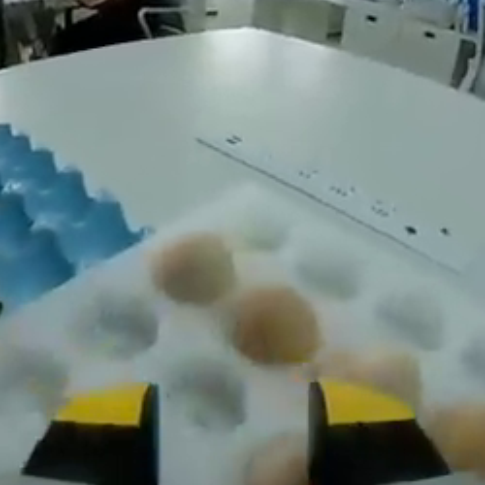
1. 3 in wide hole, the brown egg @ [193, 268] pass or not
yes
